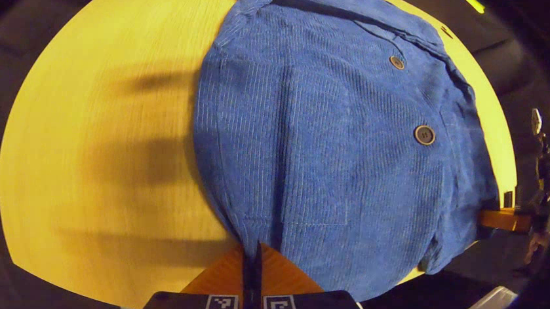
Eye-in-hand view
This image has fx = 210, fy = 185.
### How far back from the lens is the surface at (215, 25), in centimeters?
about 17.9 centimeters

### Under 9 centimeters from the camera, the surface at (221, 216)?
no

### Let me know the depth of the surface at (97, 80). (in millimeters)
about 146 millimeters

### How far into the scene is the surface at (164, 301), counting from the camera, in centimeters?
about 5.8 centimeters

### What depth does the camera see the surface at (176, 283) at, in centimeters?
about 13.1 centimeters

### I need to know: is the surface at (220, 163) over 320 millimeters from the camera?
no

